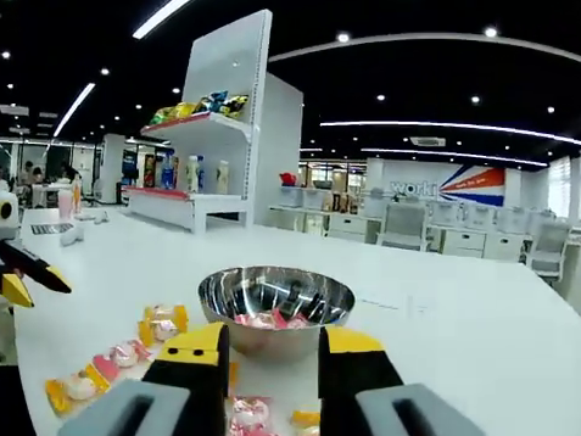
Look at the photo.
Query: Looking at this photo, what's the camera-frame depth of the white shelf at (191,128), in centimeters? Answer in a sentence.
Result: Looking through the camera, the white shelf at (191,128) is about 118.0cm away.
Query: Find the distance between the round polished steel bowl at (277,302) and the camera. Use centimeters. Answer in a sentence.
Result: The camera sees the round polished steel bowl at (277,302) at a depth of 36.6cm.
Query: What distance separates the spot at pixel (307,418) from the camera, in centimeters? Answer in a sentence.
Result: The distance from the camera to the spot at pixel (307,418) is 19.1cm.
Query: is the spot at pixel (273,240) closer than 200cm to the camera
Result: Yes
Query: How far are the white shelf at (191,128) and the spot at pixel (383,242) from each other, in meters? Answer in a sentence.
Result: The white shelf at (191,128) and the spot at pixel (383,242) are 1.911m apart.
